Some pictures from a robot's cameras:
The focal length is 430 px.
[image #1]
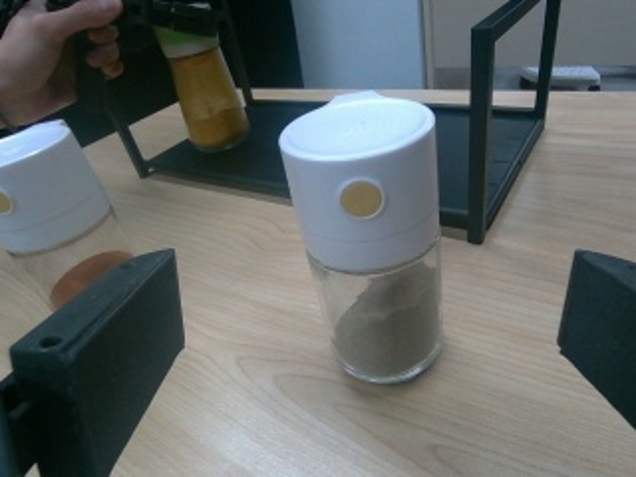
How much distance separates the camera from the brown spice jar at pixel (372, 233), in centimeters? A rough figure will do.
It's 16 cm away.
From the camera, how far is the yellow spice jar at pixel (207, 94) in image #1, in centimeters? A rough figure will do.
Looks like 44 cm.
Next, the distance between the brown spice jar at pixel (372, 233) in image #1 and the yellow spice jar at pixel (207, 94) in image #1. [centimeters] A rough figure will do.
The distance is about 34 cm.
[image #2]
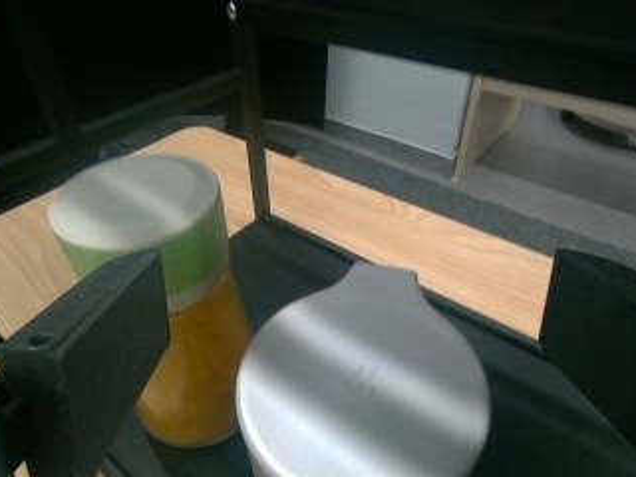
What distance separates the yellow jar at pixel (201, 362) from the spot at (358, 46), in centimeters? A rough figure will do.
approx 16 cm
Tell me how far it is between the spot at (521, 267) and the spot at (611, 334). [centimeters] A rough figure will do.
About 27 cm, straight-line.
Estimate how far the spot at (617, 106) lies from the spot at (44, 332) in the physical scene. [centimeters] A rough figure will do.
Approximately 18 cm.
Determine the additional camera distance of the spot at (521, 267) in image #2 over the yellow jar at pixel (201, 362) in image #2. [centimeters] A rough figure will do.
My estimate is 16 cm.
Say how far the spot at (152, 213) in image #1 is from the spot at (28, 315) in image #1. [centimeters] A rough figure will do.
14 cm
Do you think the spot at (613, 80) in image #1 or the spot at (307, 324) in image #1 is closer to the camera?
Going with the spot at (307, 324) in image #1.
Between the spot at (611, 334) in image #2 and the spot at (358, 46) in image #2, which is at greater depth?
The spot at (358, 46) in image #2 is the more distant one.
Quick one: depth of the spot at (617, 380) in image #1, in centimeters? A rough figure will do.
Around 8 cm.
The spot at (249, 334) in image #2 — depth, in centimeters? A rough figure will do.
The camera is 20 cm from the spot at (249, 334) in image #2.
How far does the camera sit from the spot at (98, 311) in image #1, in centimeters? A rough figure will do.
Its depth is about 7 cm.
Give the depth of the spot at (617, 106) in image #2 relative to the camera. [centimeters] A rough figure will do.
Around 15 cm.
